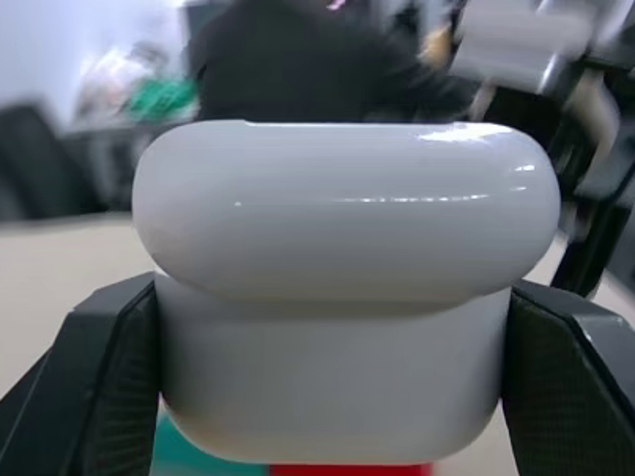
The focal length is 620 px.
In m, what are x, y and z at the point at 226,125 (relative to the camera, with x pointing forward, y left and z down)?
(0.084, 0.012, -0.015)

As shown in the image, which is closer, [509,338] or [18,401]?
[18,401]

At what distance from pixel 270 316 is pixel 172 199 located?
21mm

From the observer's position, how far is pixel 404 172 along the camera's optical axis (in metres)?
0.078

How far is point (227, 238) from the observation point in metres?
0.076

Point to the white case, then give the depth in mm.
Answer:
[342, 289], 80 mm

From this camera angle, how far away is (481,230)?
77 mm

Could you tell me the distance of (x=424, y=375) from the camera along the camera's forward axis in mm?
87

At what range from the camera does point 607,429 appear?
6.6 cm

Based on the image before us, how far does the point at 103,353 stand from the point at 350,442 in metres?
0.038

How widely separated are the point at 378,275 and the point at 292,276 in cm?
1.1

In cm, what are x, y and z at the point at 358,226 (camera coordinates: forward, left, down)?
(7.7, -0.5, -0.1)

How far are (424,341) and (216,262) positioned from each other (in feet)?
0.101

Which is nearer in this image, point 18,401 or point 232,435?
point 18,401

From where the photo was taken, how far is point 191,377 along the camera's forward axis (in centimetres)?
8.7

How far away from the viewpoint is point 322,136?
82 millimetres

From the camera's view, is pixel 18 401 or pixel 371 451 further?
pixel 371 451

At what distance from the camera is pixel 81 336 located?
0.074 m
